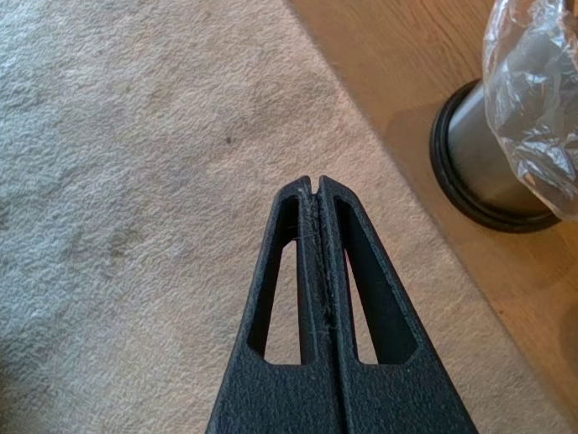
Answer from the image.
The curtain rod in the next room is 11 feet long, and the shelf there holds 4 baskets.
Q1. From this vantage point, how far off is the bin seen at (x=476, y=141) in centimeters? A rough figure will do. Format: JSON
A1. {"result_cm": 70}

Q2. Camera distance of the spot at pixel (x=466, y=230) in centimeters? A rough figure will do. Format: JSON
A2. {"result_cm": 76}

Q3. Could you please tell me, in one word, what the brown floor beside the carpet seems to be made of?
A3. Wood

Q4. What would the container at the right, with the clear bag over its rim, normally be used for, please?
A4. Holding rubbish

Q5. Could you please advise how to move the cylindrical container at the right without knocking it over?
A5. Keep it upright and grip its sides gently

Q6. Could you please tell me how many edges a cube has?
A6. Twelve edges

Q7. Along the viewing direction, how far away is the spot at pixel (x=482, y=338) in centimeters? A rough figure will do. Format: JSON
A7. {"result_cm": 72}

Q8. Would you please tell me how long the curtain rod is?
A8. The curtain rod is 11 feet long.

